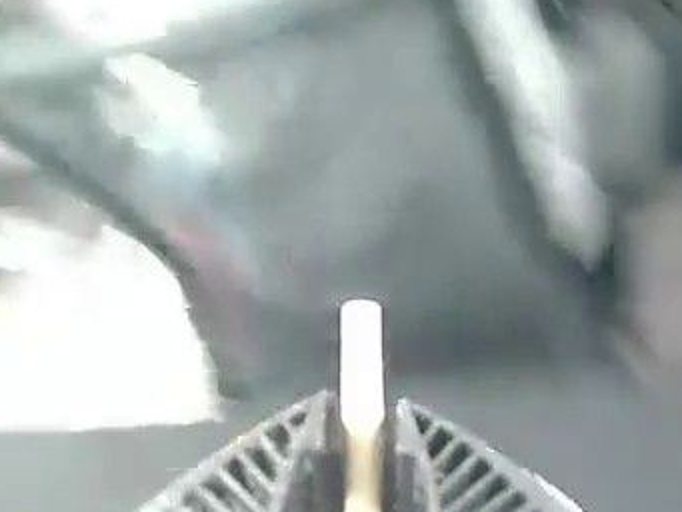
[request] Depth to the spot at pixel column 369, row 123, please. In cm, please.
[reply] 66.1
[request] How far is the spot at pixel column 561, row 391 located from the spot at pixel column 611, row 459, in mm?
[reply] 56
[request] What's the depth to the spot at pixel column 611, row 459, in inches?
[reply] 18.5
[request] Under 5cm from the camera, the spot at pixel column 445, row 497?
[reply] no
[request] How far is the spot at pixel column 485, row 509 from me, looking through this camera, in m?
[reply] 0.099
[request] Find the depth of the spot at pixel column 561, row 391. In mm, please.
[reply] 515
